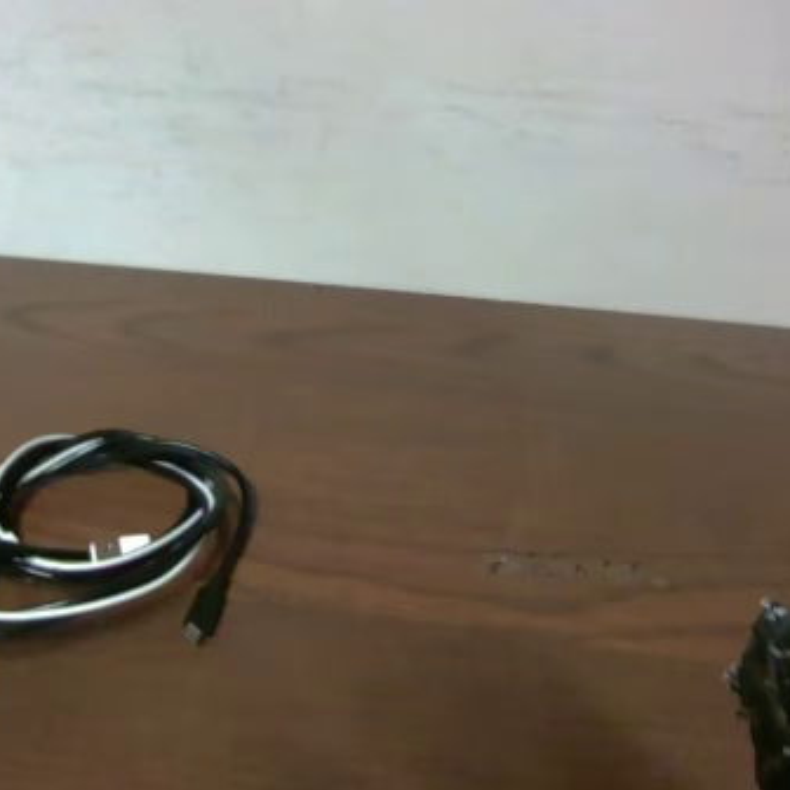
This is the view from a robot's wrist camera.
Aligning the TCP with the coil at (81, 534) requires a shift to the left.
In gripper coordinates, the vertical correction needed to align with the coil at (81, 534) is 4.9 in down.
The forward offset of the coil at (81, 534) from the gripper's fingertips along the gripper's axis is 9.0 in.
